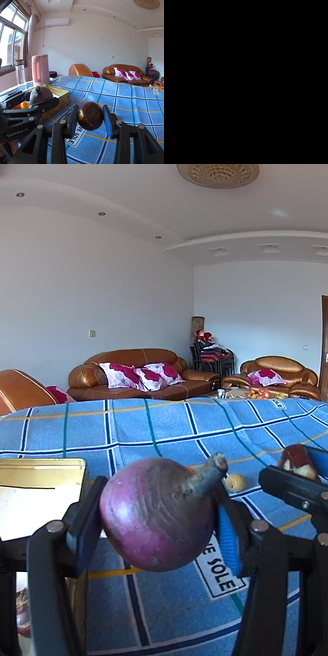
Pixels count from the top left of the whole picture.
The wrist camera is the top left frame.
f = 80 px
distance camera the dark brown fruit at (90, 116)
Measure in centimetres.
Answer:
It's about 9.1 centimetres away.
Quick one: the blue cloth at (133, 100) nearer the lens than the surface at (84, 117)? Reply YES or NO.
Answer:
NO
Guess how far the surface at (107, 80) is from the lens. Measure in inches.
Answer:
It's 16.4 inches away.
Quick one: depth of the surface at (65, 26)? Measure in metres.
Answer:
I'd estimate 2.083 metres.
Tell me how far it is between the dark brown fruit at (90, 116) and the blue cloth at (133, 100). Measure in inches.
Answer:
Just about 11.8 inches.
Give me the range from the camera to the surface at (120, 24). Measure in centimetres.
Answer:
Depth: 231.5 centimetres.
